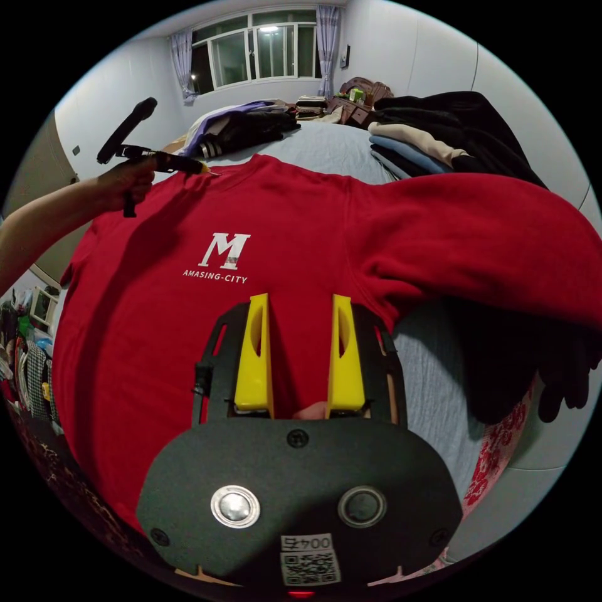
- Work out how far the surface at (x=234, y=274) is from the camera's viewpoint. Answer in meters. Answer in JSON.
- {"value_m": 0.180}
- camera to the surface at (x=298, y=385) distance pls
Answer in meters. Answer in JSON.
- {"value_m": 0.139}
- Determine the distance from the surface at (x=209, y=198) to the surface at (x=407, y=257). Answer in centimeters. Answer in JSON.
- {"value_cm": 30.4}
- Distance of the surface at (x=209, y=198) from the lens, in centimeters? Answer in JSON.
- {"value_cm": 23.8}
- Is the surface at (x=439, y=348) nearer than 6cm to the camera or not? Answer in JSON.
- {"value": false}
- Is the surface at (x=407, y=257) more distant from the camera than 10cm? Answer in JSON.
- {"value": true}
